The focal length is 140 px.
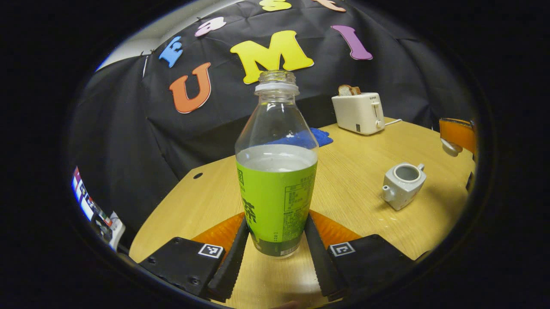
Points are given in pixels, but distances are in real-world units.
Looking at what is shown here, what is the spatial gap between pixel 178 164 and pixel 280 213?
82.1 centimetres

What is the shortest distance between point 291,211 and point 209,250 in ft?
0.220

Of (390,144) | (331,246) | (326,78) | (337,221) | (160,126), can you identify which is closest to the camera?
(331,246)

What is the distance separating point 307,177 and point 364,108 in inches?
15.84

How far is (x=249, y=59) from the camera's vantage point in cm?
45.6

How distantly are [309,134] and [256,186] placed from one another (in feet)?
0.174

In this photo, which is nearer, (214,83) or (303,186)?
(303,186)

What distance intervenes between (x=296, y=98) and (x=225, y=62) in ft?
1.311

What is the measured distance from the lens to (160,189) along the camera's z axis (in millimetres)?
553

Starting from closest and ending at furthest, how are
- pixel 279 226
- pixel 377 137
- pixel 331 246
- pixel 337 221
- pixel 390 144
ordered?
pixel 331 246 < pixel 279 226 < pixel 337 221 < pixel 390 144 < pixel 377 137

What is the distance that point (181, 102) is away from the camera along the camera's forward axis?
54.6 cm

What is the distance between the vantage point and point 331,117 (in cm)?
57.1

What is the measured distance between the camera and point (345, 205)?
185 millimetres

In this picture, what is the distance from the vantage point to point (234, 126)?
0.596 m

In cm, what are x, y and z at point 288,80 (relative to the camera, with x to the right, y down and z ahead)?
(1.0, -6.5, 8.7)

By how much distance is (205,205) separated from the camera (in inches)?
11.89

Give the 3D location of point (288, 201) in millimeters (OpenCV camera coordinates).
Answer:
(9, 33, 88)

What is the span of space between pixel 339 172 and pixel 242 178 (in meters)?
0.244

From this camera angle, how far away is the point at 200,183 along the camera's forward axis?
0.445 meters

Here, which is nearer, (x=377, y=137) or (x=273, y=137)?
(x=273, y=137)

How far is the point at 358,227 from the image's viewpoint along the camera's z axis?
0.453ft

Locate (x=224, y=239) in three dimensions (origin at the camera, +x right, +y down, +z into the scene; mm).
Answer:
(-39, 73, 84)

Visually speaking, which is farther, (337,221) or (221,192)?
(221,192)
